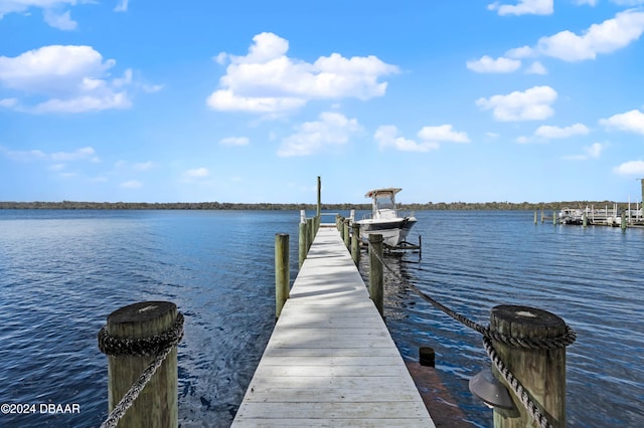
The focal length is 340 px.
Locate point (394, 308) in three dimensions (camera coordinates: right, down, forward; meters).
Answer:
(2.21, 2.88, 10.41)

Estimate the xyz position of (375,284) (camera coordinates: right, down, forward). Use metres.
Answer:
(1.09, 1.43, 6.93)

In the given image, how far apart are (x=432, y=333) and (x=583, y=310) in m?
5.43

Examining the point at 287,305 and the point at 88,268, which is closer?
the point at 287,305

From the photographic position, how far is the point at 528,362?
155 cm

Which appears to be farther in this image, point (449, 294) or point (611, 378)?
point (449, 294)

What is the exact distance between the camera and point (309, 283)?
8.63m

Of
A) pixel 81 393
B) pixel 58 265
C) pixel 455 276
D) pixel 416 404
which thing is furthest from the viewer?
pixel 58 265

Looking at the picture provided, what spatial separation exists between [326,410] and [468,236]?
116ft

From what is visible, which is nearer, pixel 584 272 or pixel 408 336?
pixel 408 336

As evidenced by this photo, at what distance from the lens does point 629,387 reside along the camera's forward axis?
235 inches

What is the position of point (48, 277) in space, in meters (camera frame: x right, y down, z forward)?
(-12.15, 2.84, 15.29)

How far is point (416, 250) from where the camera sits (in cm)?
2416

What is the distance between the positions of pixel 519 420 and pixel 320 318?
14.9ft

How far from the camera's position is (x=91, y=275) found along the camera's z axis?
15.8 m

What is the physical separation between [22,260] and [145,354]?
80.8ft

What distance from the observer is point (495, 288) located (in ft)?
42.6

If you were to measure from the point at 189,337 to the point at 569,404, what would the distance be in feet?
25.4

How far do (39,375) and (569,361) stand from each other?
10.6 m

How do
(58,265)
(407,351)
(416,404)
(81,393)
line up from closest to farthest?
(416,404), (81,393), (407,351), (58,265)

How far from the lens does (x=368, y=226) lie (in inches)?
791

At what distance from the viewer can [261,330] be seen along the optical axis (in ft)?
28.9

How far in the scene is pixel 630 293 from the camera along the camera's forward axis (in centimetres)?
1205
